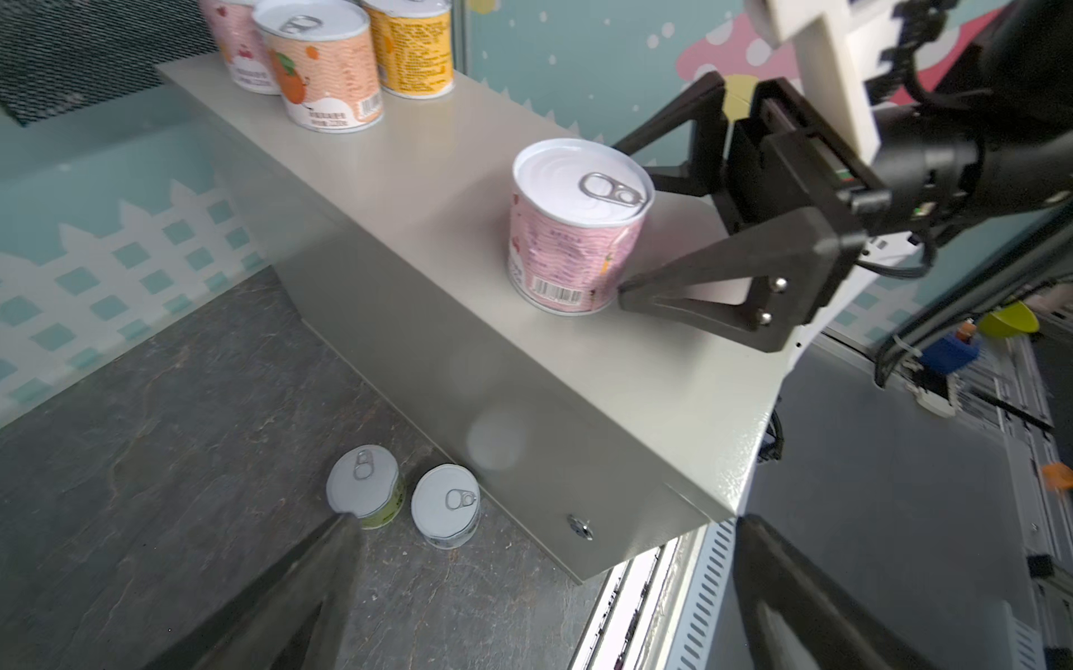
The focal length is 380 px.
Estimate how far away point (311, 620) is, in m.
0.081
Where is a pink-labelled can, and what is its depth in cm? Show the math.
Location: (583, 189)
Edge pixels: (510, 223), (640, 231)
Size in pixels = sqrt((640 - 510)^2 + (231 - 223)^2) = 130 px
Physical size ≈ 6.7 cm
Distance = focal length * physical size / size in pixels = 380 * 6.7 / 130 = 19.6 cm
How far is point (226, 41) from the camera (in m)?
0.288
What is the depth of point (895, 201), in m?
0.167
